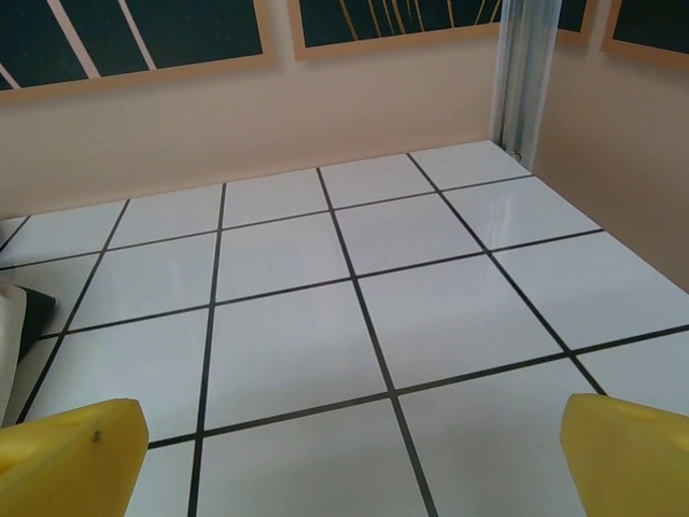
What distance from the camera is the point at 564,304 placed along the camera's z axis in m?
0.261

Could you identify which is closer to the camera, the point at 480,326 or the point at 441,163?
the point at 480,326

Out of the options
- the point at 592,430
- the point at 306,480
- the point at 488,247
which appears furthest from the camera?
the point at 488,247

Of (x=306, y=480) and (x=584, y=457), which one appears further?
(x=306, y=480)

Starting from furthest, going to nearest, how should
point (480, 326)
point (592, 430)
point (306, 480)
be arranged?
1. point (480, 326)
2. point (306, 480)
3. point (592, 430)

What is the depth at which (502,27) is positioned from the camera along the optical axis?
0.444 m

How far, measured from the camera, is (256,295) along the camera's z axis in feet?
0.970

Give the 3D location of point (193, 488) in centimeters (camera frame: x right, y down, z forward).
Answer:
(-6.8, 10.2, 19.1)

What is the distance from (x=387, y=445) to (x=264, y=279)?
0.154 m

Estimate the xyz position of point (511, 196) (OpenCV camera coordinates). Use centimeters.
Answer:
(14.7, -5.8, 37.2)

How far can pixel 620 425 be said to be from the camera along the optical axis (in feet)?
0.244

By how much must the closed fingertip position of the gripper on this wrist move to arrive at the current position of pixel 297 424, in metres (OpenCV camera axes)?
(-0.025, 0.046, 0.119)

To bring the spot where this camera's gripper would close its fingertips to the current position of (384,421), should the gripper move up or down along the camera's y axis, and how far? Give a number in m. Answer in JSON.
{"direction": "down", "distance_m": 0.044}

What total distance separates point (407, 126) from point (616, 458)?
1.492ft

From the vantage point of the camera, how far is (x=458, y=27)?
1.443 feet

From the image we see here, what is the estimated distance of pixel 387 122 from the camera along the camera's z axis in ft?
1.575

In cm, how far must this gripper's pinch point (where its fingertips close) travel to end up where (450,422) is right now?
13.0

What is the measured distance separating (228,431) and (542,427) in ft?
0.499

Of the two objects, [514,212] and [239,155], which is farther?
[239,155]

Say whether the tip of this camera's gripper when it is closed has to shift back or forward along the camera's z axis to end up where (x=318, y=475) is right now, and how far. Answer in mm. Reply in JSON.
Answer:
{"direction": "forward", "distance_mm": 97}

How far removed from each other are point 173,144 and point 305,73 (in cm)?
15.8

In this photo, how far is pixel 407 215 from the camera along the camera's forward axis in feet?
1.186

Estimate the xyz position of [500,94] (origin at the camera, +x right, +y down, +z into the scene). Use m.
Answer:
(0.177, -0.192, 0.481)

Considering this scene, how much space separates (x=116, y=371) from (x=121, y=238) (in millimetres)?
164

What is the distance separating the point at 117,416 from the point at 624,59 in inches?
16.85

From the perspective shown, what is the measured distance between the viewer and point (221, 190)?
436 mm

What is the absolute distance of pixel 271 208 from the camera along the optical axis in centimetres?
39.4
